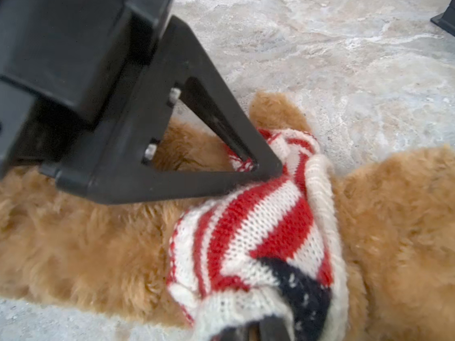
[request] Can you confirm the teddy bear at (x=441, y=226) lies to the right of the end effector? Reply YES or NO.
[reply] YES
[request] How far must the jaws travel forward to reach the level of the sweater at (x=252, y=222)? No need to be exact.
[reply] about 0.02m
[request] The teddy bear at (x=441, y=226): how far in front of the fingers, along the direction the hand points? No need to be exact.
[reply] about 0.04m
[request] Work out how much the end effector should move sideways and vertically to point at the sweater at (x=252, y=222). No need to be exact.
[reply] right by 0.00m; up by 0.02m
